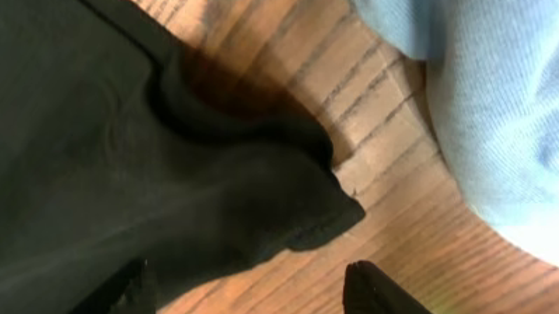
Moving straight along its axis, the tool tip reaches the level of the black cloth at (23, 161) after 6.5 cm.
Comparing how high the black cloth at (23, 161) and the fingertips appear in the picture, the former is higher.
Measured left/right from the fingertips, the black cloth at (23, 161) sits 7.9 cm left.
